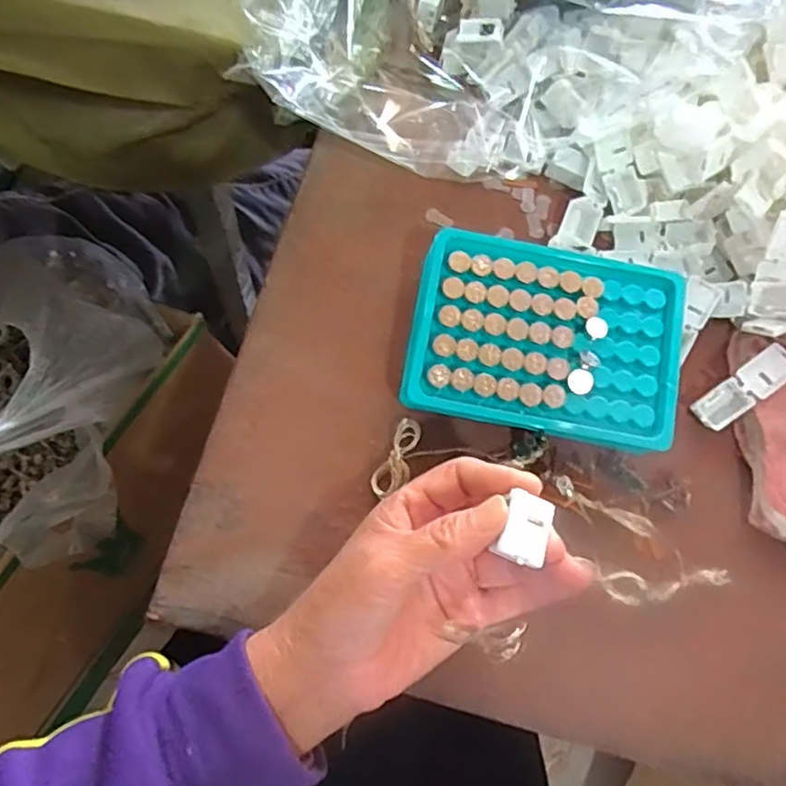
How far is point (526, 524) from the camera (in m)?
0.25
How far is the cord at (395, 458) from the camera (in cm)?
33.7
